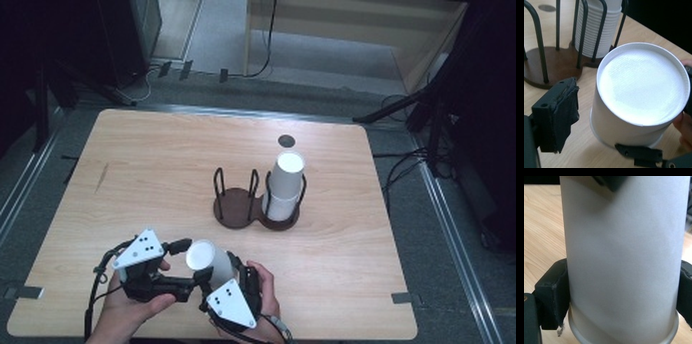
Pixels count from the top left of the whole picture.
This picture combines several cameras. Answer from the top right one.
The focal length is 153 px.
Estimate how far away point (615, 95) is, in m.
0.09
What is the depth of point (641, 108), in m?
0.09
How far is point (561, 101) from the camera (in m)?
0.08
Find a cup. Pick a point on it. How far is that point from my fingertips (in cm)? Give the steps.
Where the fingertips would meet: at (630, 94), depth ~ 11.4 cm
Cup: at (642, 91), depth ~ 9.3 cm
Forward = object depth - fingertip depth = 9.3 - 11.4 = -2.1 cm
Right of the fingertips ~ 0.6 cm
Down from the fingertips ~ -0.3 cm
Distance = sqrt(forward**2 + right**2 + down**2) = sqrt((-2.1)**2 + 0.6**2 + (-0.3)**2) = 2.2 cm
